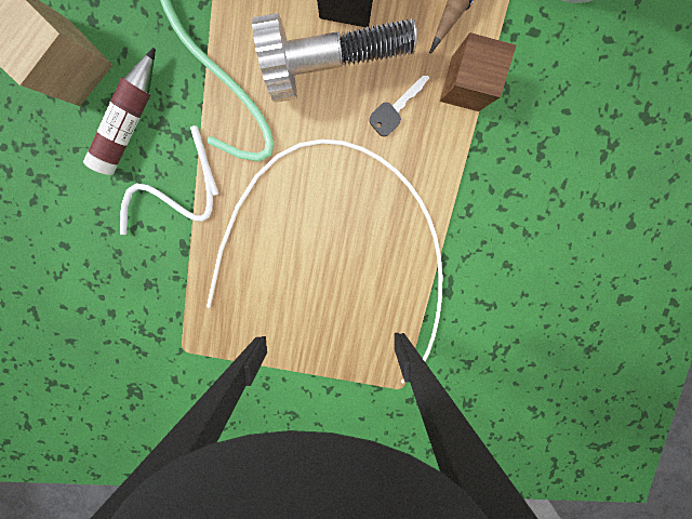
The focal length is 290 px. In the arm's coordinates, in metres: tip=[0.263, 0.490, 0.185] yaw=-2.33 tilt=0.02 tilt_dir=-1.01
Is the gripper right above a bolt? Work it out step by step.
Bolt: pixel (322, 50)
Going straight down, the gripper lands at: (336, 284)
Error right in the picture ~ -0.002 m
Error up in the picture ~ 0.168 m
Picture right, in the arm's axes = (cos(yaw), sin(yaw)) = (cos(-2.33), sin(-2.33)) = (-0.688, -0.725)
Picture up, in the arm's axes = (-sin(yaw), cos(yaw)) = (0.725, -0.688)
Move = error right * picture right + error up * picture up = -0.002 * (-0.688, -0.725) + 0.168 * (0.725, -0.688) = (0.123, -0.114) m
Goal = tip + move = (0.263, 0.490) + (0.123, -0.114) = (0.386, 0.376) m
Distance to move = sqrt(0.123**2 + (-0.114)**2) = 0.168 m
Lined up (within 0.02 m)? 0.168 >= 0.02, so no
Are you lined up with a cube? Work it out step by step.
Cube: pixel (477, 72)
Going straight down, the gripper lands at: (336, 284)
Error right in the picture ~ 0.099 m
Error up in the picture ~ 0.152 m
Picture right, in the arm's axes = (cos(yaw), sin(yaw)) = (cos(-2.33), sin(-2.33)) = (-0.688, -0.725)
Picture up, in the arm's axes = (-sin(yaw), cos(yaw)) = (0.725, -0.688)
Move = error right * picture right + error up * picture up = 0.099 * (-0.688, -0.725) + 0.152 * (0.725, -0.688) = (0.042, -0.176) m
Goal = tip + move = (0.263, 0.490) + (0.042, -0.176) = (0.305, 0.314) m
Distance to move = sqrt(0.042**2 + (-0.176)**2) = 0.181 m
Lined up (within 0.02 m)? 0.181 >= 0.02, so no
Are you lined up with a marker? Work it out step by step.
Marker: pixel (121, 117)
Going straight down, the gripper lands at: (336, 284)
Error right in the picture ~ -0.151 m
Error up in the picture ~ 0.136 m
Picture right, in the arm's axes = (cos(yaw), sin(yaw)) = (cos(-2.33), sin(-2.33)) = (-0.688, -0.725)
Picture up, in the arm's axes = (-sin(yaw), cos(yaw)) = (0.725, -0.688)
Move = error right * picture right + error up * picture up = -0.151 * (-0.688, -0.725) + 0.136 * (0.725, -0.688) = (0.202, 0.016) m
Goal = tip + move = (0.263, 0.490) + (0.202, 0.016) = (0.465, 0.506) m
Distance to move = sqrt(0.202**2 + 0.016**2) = 0.203 m
Lined up (within 0.02 m)? 0.203 >= 0.02, so no
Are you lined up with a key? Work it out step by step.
Key: pixel (391, 111)
Going straight down, the gripper lands at: (336, 284)
Error right in the picture ~ 0.048 m
Error up in the picture ~ 0.138 m
Picture right, in the arm's axes = (cos(yaw), sin(yaw)) = (cos(-2.33), sin(-2.33)) = (-0.688, -0.725)
Picture up, in the arm's axes = (-sin(yaw), cos(yaw)) = (0.725, -0.688)
Move = error right * picture right + error up * picture up = 0.048 * (-0.688, -0.725) + 0.138 * (0.725, -0.688) = (0.067, -0.130) m
Goal = tip + move = (0.263, 0.490) + (0.067, -0.130) = (0.330, 0.360) m
Distance to move = sqrt(0.067**2 + (-0.130)**2) = 0.146 m
Lined up (within 0.02 m)? 0.146 >= 0.02, so no
